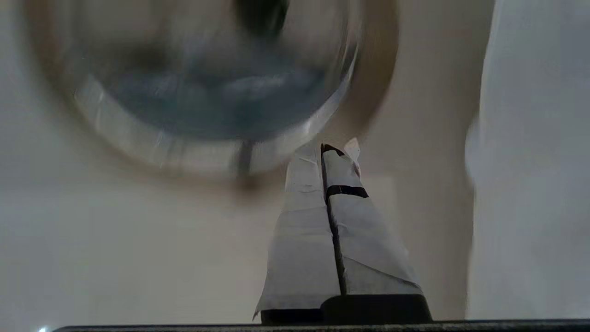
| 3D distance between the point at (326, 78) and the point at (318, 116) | 1.4in |
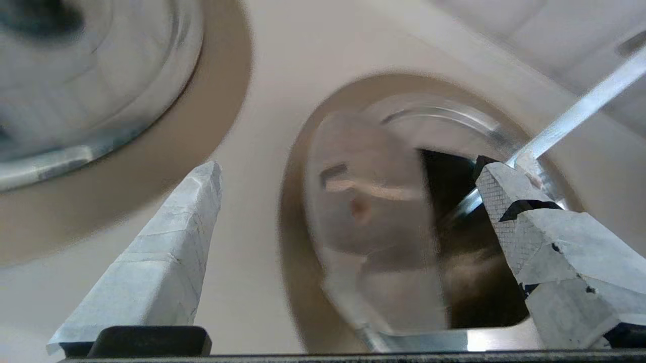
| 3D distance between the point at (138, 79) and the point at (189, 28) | 2.2in |
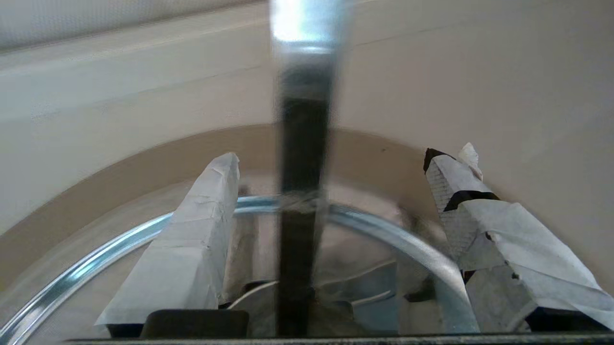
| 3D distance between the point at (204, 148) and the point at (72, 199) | 2.5in |
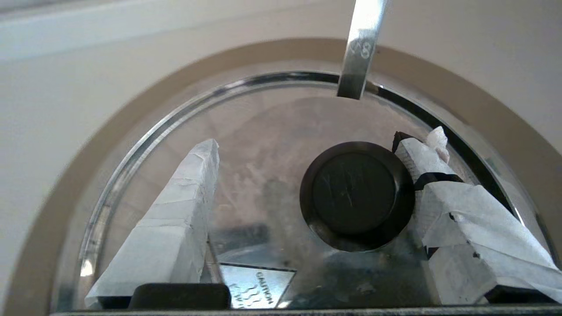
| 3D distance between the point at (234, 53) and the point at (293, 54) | 1.7in |
